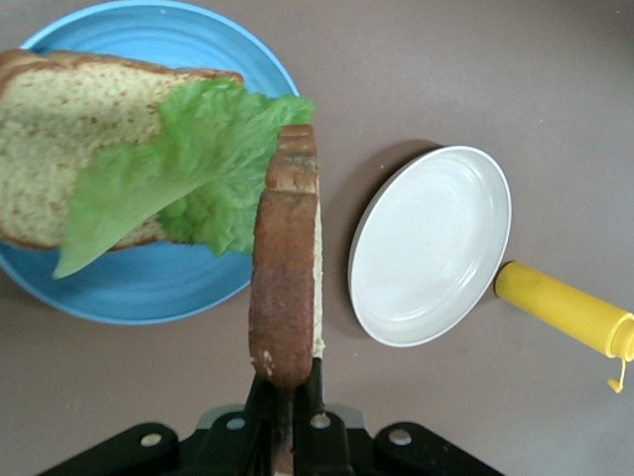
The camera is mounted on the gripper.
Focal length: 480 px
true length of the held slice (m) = 0.08
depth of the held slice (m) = 0.11
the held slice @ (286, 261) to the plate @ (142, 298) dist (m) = 0.23
